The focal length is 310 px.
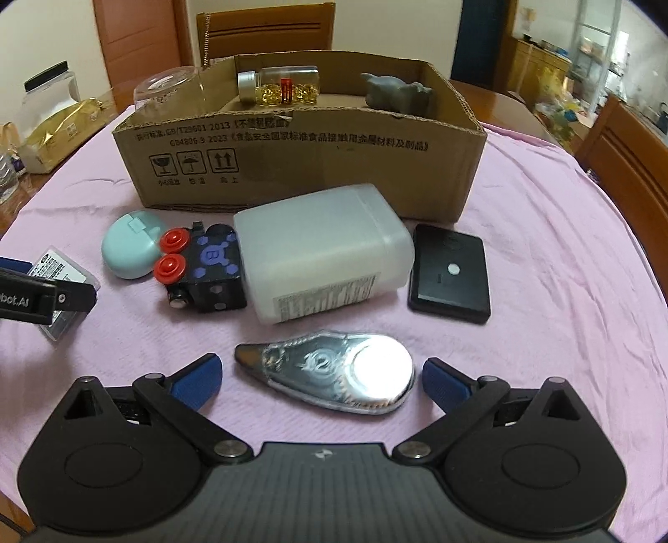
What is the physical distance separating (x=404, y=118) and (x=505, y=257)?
12.2 cm

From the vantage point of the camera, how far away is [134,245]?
0.565 feet

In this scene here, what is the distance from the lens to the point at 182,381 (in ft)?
0.32

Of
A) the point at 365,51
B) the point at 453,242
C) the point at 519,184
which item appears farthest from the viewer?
the point at 365,51

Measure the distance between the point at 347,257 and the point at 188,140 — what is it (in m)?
0.13

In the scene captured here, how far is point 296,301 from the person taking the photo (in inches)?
5.83

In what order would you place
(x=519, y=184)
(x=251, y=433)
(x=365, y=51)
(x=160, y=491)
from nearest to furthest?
(x=160, y=491), (x=251, y=433), (x=519, y=184), (x=365, y=51)

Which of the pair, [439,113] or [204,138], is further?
[439,113]

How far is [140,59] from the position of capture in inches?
48.01

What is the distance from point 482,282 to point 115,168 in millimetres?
361

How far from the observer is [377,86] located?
270mm

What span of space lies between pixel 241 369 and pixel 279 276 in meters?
0.05

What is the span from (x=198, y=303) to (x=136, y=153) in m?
0.12

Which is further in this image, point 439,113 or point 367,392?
point 439,113

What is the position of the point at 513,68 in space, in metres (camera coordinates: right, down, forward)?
(2.112, -2.417, 2.293)

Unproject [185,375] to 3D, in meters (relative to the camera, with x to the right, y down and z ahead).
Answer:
(-0.050, 0.032, 0.102)

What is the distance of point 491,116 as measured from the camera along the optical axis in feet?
1.23

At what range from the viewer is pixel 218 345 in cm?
15.8

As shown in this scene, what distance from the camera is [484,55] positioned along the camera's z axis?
8.431 feet

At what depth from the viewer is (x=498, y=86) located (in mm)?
2681

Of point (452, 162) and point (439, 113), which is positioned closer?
point (452, 162)

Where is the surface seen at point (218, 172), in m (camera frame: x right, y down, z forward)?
(-0.070, -0.077, 0.192)

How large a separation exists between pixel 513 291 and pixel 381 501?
0.18 metres
